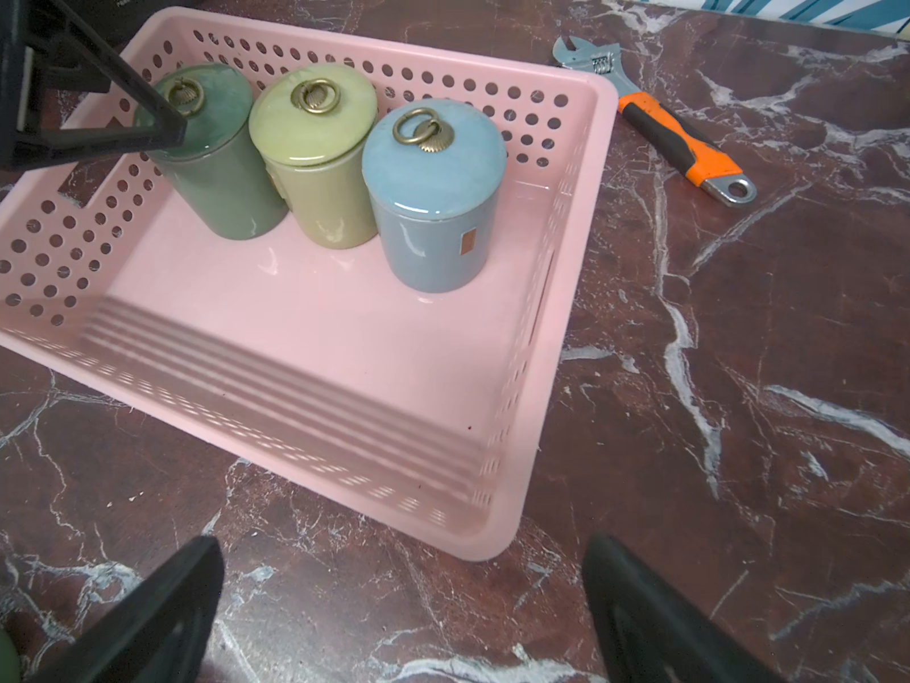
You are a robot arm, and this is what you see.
Tap the blue tea canister at (434, 150) on its left side, camera view. Does the blue tea canister at (434, 150) end up closer or farther, relative to the green canister at (214, 169)?
Answer:
farther
To bring the blue tea canister at (434, 150) into the middle of the view after focusing on the green canister at (214, 169), should I tell the operator to pan right or left?
Answer:
right
